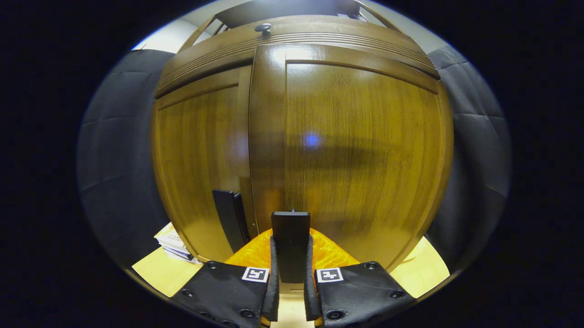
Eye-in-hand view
1. I'd like the distance from the camera to the surface at (343, 99). Reply in plain English.
Roughly 129 mm.
2. Of the surface at (234, 268) and the surface at (221, 211), which one is farther from the camera? Reply in plain English.
My answer is the surface at (221, 211).
3. Work out how far the surface at (315, 255) is from the camera's viewpoint. Reply in plain English.
About 84 mm from the camera.
4. I need to know: is the surface at (367, 106) over 260 mm from the camera? True or false?
false
5. Estimate depth: the surface at (295, 108). Reply in plain English.
The surface at (295, 108) sits about 136 mm away.
